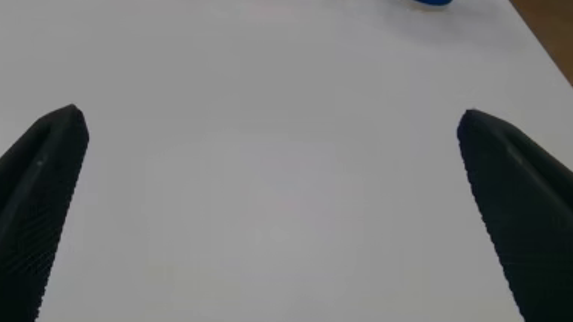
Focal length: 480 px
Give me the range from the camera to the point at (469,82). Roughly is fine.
428 mm
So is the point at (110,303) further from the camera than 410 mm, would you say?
no
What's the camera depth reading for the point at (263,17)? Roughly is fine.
436 mm
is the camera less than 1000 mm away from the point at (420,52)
yes
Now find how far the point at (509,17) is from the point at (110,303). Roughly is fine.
495 mm
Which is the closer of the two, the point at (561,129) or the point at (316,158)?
the point at (316,158)
